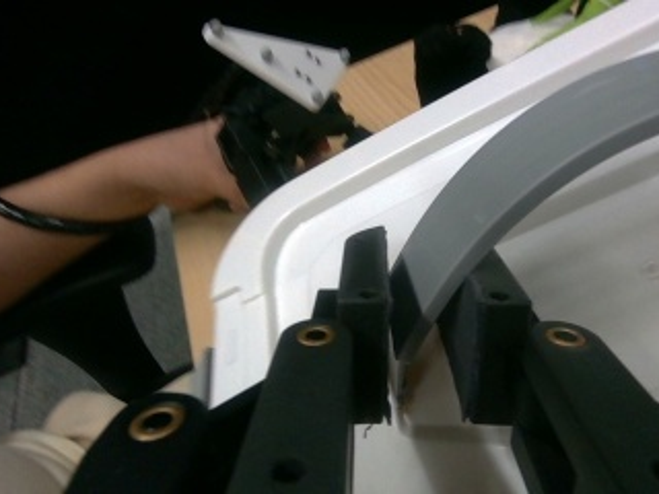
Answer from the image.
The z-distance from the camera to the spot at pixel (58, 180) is 37.6 cm.
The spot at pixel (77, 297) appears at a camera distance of 41.9 cm.
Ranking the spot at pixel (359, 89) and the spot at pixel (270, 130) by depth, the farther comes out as the spot at pixel (359, 89).
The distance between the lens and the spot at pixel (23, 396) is 122.3 cm.
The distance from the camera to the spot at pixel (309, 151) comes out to 33.7 cm.
